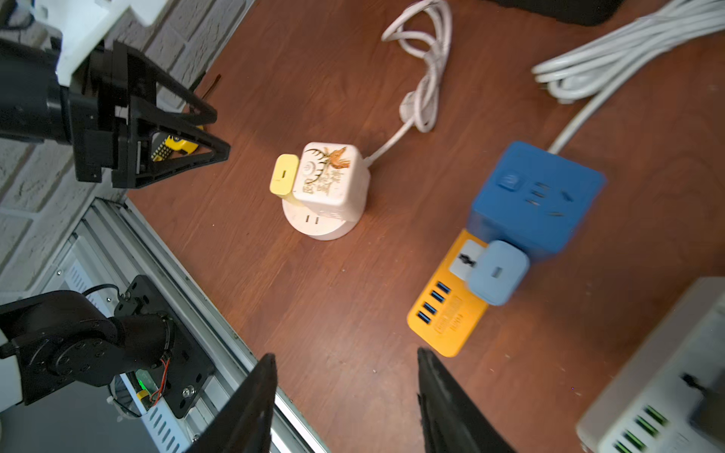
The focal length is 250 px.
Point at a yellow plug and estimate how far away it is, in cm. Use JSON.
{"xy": [284, 174], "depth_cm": 26.5}
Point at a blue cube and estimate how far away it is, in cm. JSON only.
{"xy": [537, 197], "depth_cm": 17.6}
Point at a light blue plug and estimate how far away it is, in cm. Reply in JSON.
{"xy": [495, 274], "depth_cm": 18.7}
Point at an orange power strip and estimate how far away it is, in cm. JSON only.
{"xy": [442, 314], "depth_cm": 22.8}
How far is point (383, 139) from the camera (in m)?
0.317
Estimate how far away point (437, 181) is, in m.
0.286
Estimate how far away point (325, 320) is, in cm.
29.0
